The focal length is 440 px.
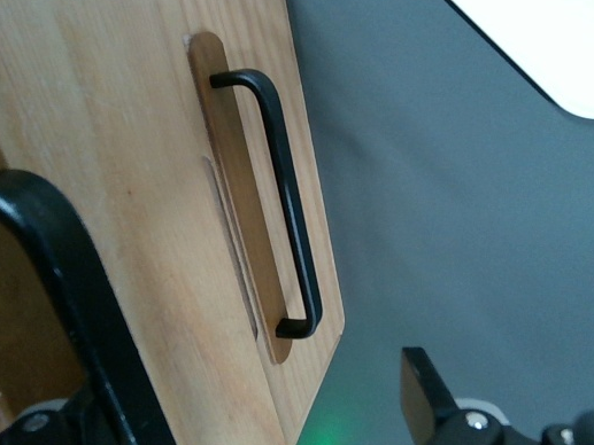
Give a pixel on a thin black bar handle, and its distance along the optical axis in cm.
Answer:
(70,271), 10.2 cm

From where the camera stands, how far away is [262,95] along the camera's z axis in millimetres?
222

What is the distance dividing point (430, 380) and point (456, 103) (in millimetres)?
245

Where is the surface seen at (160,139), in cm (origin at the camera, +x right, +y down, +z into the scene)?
(-5.8, -3.5, 18.6)

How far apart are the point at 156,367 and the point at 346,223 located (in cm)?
24.1

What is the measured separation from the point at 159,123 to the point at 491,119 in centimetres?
23.2

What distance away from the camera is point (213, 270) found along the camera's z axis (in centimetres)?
22.0

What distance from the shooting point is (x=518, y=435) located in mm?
102

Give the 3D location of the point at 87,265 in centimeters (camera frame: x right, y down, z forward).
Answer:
(-5.1, 1.0, 10.7)

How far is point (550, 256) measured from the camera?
33.6cm

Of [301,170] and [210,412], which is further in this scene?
[301,170]

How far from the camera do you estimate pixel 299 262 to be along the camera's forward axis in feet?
0.835

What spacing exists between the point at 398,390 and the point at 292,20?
36.5cm

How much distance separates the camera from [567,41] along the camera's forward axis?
26.9 cm

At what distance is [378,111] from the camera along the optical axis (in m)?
0.336

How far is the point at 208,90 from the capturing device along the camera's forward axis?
0.221m

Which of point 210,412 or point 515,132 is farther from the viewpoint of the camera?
point 515,132

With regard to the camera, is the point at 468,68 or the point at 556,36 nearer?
the point at 556,36
